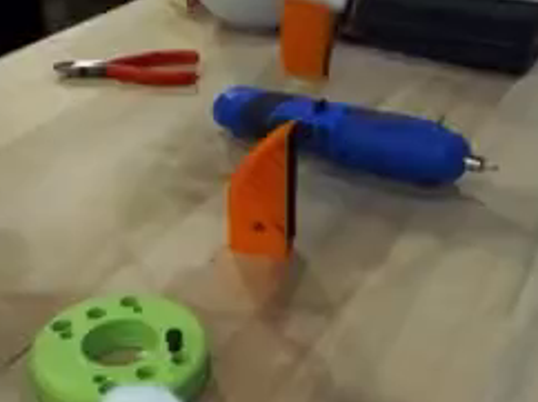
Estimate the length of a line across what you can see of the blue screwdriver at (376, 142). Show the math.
Real span: about 21.6 cm
Edges: (215, 110), (485, 164)
Apparent span = sqrt((485 - 215)^2 + (164 - 110)^2) = 275 px
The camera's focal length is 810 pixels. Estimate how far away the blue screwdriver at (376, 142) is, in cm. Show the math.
Depth = focal length * real span / apparent span = 810 * 21.6 / 275 = 63.6 cm
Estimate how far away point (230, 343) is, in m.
0.446
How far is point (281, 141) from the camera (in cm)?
46.9
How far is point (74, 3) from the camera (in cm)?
216.1
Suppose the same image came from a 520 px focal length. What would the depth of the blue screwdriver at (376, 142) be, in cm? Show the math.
Depth = focal length * real span / apparent span = 520 * 21.6 / 275 = 40.8 cm
